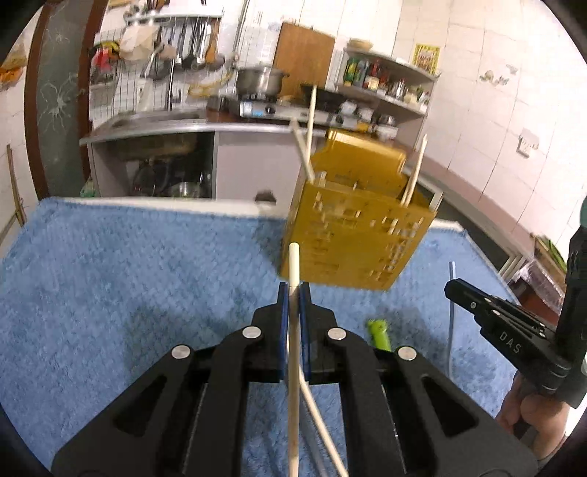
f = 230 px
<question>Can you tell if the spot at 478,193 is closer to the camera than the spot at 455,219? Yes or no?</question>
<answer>no</answer>
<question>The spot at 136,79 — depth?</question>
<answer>approx. 840 millimeters</answer>
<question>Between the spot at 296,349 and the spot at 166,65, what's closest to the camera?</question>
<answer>the spot at 296,349</answer>
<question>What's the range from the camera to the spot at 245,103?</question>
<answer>approx. 863 millimeters</answer>
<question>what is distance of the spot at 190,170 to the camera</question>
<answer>approx. 1237 millimeters</answer>
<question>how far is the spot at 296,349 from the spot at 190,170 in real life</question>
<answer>approx. 1366 millimeters</answer>
